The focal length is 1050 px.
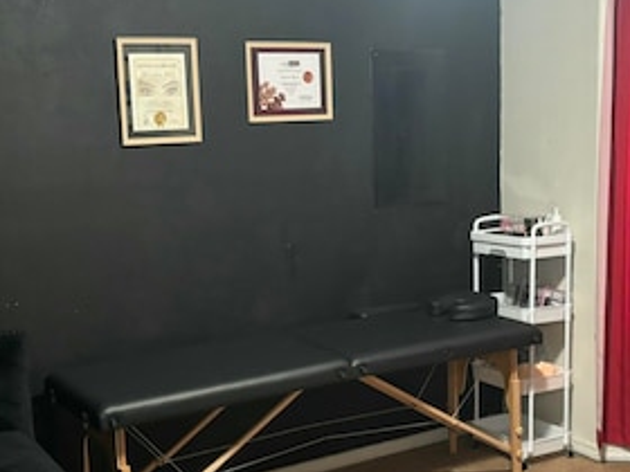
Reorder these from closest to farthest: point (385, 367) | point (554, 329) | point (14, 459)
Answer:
point (14, 459) → point (385, 367) → point (554, 329)

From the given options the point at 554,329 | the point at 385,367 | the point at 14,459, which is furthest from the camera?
the point at 554,329

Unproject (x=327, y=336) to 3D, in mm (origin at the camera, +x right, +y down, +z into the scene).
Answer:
(49, 372, 3918)

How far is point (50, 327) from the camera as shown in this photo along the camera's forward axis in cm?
371

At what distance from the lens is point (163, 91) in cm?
381

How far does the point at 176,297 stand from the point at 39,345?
51 centimetres

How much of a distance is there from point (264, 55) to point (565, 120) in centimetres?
126

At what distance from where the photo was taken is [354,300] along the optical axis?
14.0 ft

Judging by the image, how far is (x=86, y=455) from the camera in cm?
365

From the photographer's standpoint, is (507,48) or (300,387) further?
(507,48)

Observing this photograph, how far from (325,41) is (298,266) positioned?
34.6 inches

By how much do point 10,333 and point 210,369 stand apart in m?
0.64

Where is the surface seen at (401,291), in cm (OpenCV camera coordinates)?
(36, 23, 437)

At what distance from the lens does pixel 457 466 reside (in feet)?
13.9

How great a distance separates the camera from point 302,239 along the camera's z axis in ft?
13.6

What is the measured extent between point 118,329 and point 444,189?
4.88 ft

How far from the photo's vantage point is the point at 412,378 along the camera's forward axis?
176 inches

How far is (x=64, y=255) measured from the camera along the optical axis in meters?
3.70

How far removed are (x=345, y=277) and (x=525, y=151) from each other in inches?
37.9

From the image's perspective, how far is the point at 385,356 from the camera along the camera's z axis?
3.67m

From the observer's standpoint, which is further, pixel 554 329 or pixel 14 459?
pixel 554 329

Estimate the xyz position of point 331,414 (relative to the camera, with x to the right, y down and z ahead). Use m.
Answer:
(0.07, 0.72, 4.26)

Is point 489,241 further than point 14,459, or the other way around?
point 489,241
